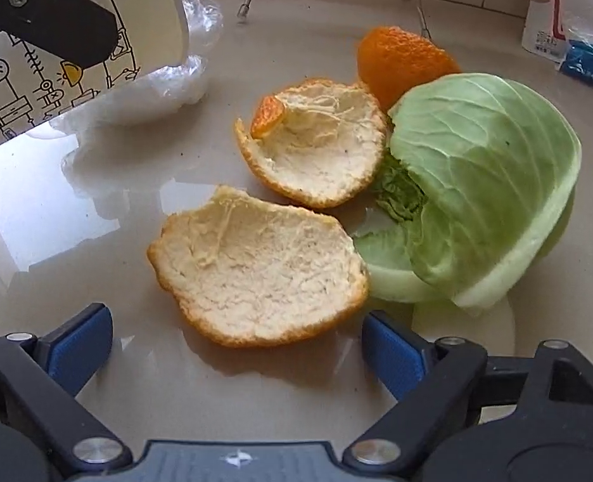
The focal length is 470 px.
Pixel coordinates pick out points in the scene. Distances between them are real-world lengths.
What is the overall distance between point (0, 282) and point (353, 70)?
241 millimetres

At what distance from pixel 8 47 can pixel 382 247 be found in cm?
14.5

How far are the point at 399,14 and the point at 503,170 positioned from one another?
0.937 feet

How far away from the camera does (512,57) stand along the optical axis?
1.133ft

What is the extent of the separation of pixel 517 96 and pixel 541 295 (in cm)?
8.8

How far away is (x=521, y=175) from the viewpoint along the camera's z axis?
0.142 meters

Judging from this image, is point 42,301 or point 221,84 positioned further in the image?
point 221,84

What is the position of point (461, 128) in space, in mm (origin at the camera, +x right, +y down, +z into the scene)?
(56, -37, 149)

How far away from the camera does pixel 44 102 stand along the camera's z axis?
5.06 inches

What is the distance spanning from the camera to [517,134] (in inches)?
5.65

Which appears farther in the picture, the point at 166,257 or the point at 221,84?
the point at 221,84

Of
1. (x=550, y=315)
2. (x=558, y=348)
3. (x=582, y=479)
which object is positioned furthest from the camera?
(x=550, y=315)

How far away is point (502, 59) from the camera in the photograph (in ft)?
1.112

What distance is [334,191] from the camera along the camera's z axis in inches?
7.59

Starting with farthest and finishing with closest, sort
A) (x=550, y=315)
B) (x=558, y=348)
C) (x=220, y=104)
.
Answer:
(x=220, y=104)
(x=550, y=315)
(x=558, y=348)

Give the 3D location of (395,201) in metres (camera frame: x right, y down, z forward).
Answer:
(0.044, -0.017, 0.208)

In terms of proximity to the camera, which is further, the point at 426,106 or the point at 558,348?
the point at 426,106

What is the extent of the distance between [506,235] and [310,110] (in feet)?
0.354

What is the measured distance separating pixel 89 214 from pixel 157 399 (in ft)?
0.296

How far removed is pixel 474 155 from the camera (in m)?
0.144

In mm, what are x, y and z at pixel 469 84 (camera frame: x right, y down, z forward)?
(64, -55, 158)

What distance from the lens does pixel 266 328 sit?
0.148 m

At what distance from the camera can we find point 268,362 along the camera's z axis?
15.6cm
